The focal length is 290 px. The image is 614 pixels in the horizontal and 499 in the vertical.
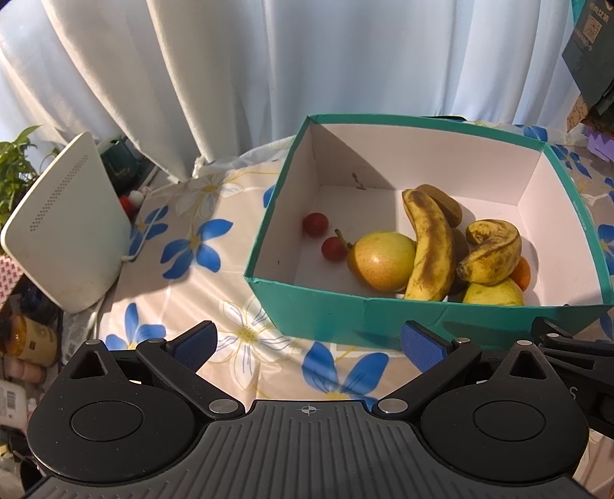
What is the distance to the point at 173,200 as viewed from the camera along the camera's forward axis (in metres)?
0.41

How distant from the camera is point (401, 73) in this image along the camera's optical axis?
0.40m

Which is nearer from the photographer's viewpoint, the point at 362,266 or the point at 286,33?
the point at 362,266

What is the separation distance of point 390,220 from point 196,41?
35.6 centimetres

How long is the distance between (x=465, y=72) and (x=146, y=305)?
2.043ft

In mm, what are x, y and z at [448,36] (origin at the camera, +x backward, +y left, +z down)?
(-326, -232, -354)

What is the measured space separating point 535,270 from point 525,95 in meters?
0.41

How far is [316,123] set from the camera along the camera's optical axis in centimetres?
29.1

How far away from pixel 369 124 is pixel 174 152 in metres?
0.35

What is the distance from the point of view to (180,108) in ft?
1.29

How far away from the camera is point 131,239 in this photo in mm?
376

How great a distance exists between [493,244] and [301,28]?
0.36 metres

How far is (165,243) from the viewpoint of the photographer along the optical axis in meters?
0.36

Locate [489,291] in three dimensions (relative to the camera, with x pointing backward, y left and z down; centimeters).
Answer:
(-19.7, -14.7, 3.1)

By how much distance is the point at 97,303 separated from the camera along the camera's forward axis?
1.088 ft

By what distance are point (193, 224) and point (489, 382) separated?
0.38 meters

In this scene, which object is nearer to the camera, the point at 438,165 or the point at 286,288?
the point at 286,288

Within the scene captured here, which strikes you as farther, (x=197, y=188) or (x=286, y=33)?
(x=197, y=188)

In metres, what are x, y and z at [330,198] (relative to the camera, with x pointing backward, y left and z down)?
(-0.355, -0.029, -0.068)

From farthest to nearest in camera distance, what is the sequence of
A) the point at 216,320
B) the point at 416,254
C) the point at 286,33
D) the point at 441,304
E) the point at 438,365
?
the point at 286,33 → the point at 216,320 → the point at 416,254 → the point at 441,304 → the point at 438,365

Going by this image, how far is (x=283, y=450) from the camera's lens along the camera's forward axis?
0.05m

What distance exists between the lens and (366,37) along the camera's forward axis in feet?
1.12

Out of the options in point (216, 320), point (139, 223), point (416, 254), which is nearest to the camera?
point (416, 254)
